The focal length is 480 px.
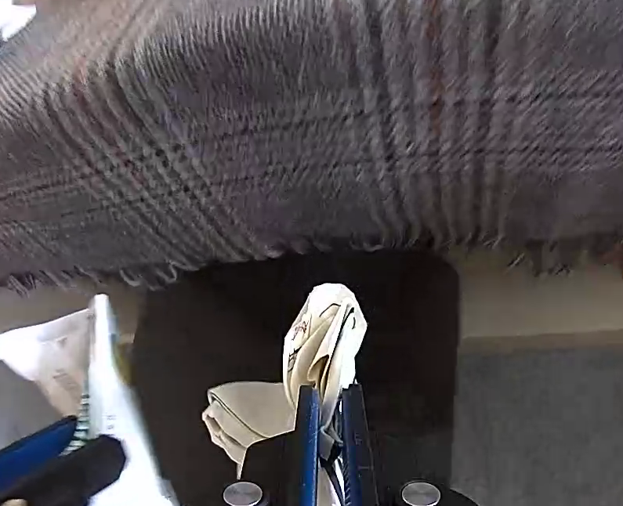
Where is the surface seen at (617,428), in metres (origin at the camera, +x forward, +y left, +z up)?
(0.350, -0.275, -0.154)

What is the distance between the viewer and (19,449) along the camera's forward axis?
0.451 feet

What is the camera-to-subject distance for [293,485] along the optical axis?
8.0cm

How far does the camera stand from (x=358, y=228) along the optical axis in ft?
0.73

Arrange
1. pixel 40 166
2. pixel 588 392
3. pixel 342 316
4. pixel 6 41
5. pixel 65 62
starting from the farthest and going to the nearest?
pixel 588 392
pixel 6 41
pixel 40 166
pixel 65 62
pixel 342 316

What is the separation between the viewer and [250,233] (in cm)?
23.3

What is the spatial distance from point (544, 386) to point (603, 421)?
0.222ft

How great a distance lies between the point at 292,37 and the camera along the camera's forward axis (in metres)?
0.13

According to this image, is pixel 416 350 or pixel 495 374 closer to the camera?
pixel 416 350

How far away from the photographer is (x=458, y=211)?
202 millimetres

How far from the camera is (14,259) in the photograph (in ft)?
0.92

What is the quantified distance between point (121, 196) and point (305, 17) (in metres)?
0.13

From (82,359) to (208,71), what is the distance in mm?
125

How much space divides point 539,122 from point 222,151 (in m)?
0.12

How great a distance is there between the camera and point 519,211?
0.625ft

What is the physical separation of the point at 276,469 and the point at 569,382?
0.39 meters

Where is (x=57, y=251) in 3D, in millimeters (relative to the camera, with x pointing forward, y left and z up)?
(266, 155, 3)

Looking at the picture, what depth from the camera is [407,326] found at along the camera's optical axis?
235mm

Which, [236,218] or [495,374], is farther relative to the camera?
[495,374]

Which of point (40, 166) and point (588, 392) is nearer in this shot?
point (40, 166)

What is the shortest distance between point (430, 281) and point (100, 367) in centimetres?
16.2

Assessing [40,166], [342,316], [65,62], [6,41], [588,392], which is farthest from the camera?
[588,392]

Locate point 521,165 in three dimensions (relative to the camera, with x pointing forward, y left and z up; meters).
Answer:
(0.166, -0.078, 0.033)
